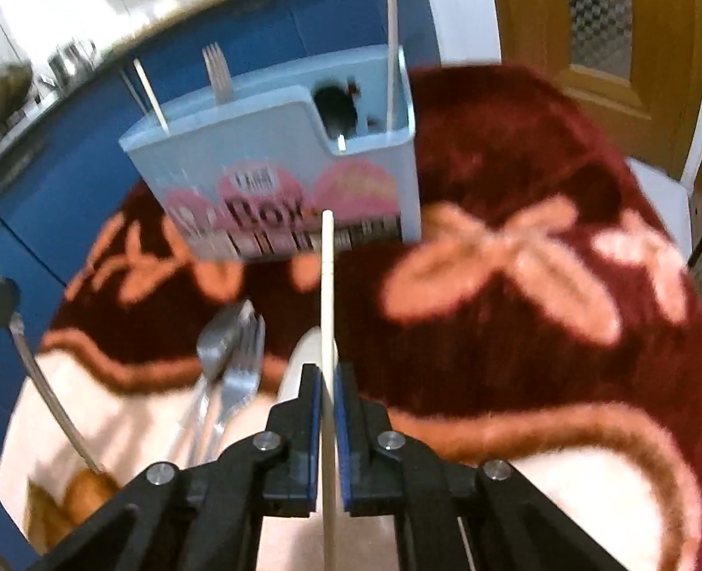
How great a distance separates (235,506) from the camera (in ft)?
0.178

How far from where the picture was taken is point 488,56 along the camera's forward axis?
3.770 feet

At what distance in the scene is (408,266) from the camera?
8.13 inches

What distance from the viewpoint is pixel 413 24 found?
1060 mm

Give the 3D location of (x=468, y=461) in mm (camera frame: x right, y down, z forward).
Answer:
(53, 77, 132)

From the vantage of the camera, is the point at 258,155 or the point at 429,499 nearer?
the point at 429,499

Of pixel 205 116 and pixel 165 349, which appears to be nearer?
pixel 205 116

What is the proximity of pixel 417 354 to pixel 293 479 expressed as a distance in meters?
0.113

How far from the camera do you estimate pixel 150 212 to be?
1.125 ft

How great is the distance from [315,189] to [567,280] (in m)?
0.156

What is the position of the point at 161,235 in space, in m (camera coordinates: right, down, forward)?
(-0.197, -0.052, 0.320)

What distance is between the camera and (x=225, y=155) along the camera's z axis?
180mm

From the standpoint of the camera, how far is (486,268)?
0.191 metres

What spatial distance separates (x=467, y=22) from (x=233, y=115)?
4.791 feet

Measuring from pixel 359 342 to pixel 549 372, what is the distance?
0.331ft

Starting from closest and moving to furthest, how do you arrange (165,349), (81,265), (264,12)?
(165,349)
(81,265)
(264,12)

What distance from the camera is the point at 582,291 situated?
0.537ft

